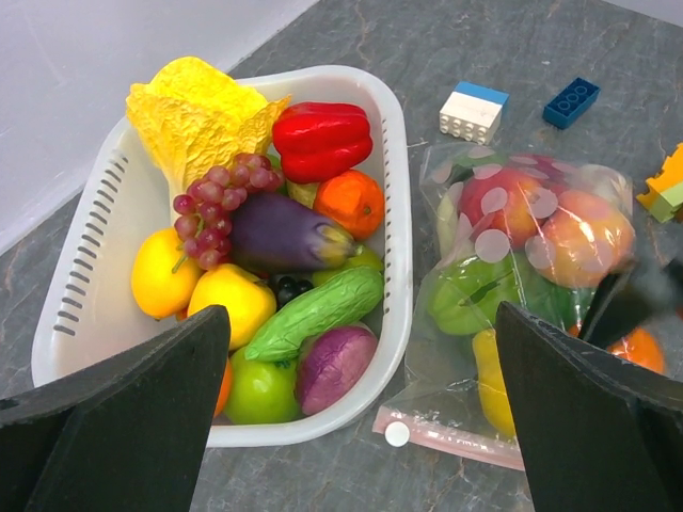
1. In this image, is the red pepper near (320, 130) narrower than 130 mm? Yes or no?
yes
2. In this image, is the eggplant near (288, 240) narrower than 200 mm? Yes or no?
yes
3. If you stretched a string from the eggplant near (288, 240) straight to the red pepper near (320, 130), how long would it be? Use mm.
I get 104 mm.
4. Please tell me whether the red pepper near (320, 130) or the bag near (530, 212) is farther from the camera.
The more distant is the red pepper.
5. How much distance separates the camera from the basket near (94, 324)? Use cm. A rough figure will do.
Around 39 cm.
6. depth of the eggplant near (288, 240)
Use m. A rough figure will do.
0.39 m or so.
